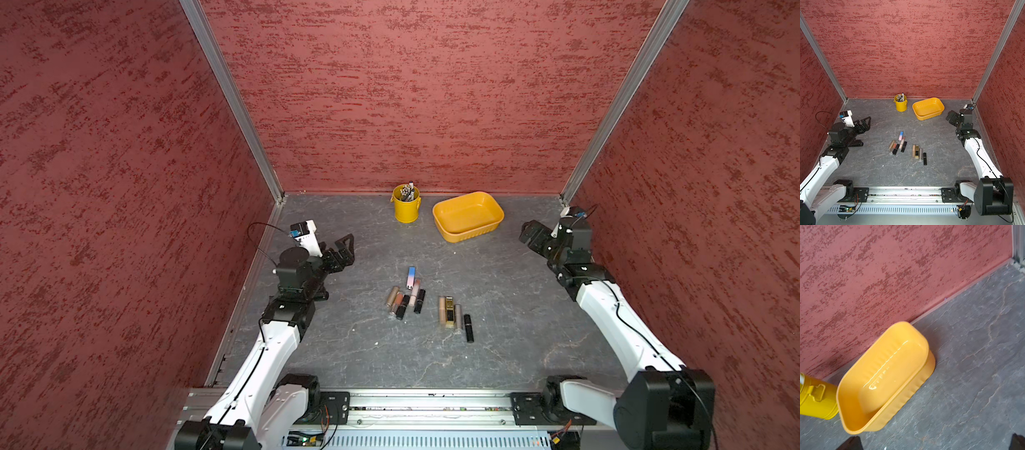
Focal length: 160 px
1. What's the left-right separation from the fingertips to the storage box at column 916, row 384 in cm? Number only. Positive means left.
+4.0
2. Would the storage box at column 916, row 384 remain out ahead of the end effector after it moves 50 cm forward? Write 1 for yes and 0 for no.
0
